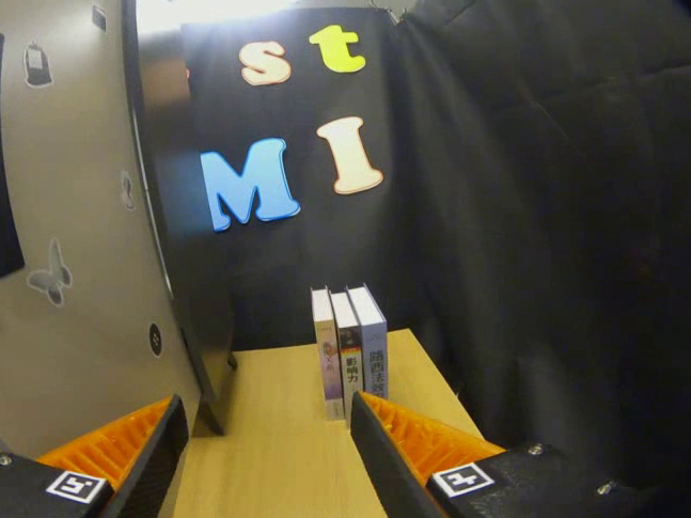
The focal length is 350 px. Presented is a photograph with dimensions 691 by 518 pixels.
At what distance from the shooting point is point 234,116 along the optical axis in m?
0.979

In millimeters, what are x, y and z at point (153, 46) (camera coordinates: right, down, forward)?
(-278, -388, 372)

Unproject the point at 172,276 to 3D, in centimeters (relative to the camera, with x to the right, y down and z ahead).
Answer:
(-21.9, 2.7, 39.3)

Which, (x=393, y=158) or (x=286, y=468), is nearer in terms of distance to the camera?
(x=286, y=468)

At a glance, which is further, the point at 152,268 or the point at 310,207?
the point at 310,207

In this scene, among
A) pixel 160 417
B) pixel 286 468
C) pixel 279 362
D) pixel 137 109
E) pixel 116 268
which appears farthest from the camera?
pixel 279 362

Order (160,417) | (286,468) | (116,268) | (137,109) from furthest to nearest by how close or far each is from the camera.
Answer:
1. (286,468)
2. (137,109)
3. (116,268)
4. (160,417)

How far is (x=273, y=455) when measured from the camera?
45.6cm

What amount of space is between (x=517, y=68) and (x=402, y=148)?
515 mm

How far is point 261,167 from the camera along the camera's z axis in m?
0.966

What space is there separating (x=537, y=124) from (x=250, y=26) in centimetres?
117.8

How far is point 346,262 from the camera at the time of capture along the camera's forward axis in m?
1.006

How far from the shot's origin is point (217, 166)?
3.074ft

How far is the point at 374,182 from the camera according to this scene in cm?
104.6

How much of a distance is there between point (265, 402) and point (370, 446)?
55.2 cm

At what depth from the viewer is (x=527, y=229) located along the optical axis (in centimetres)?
78.5

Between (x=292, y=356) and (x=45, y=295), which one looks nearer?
(x=45, y=295)

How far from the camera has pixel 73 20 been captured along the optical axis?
16.6 centimetres

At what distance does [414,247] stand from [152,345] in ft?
2.898

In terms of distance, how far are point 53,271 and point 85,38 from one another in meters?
0.286

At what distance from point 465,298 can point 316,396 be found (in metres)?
0.556

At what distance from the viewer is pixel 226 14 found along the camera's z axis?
1058 mm

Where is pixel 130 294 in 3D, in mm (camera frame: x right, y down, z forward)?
(-206, 42, 282)
